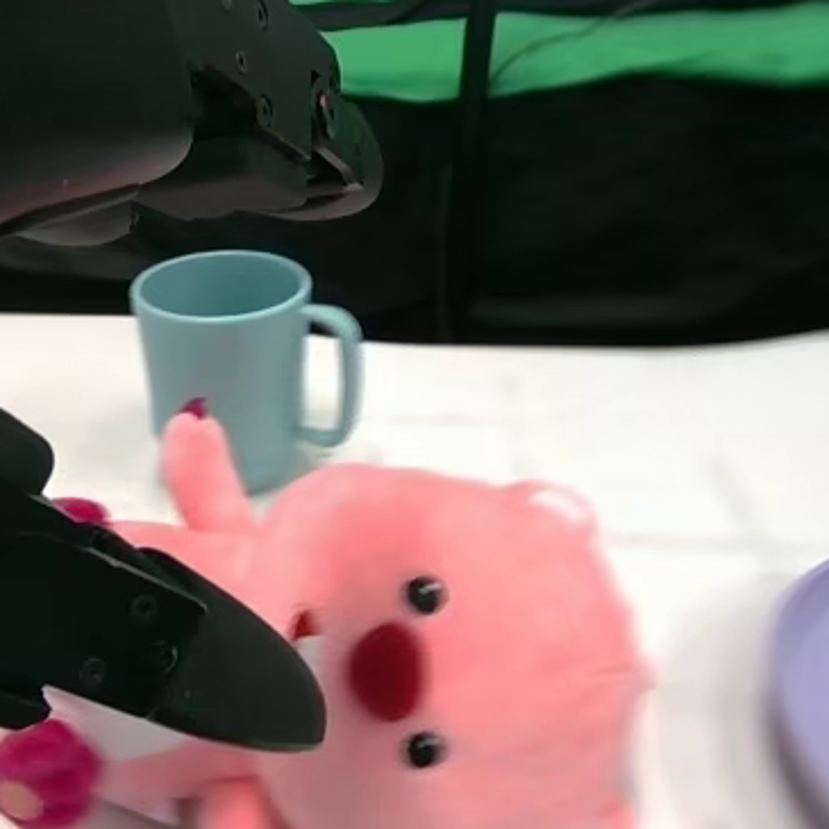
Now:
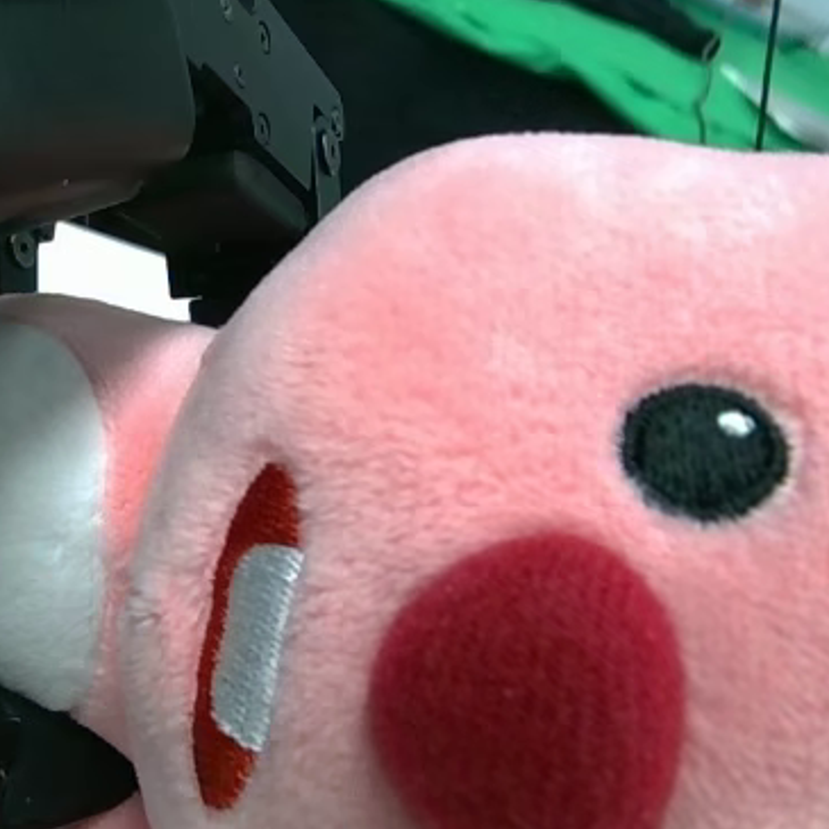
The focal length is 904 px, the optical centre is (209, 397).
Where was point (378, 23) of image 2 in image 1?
[673, 94]
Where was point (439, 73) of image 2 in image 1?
[746, 114]
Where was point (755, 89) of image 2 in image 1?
out of view
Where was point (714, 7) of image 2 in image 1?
out of view
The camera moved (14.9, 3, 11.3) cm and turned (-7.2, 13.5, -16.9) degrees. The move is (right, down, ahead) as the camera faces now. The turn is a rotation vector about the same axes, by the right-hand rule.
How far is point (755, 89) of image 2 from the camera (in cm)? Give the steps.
In image 1: out of view, so can't triangulate
Depth ≈ 82.6 cm
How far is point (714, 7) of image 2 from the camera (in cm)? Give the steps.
In image 1: out of view, so can't triangulate
Depth ≈ 116.8 cm
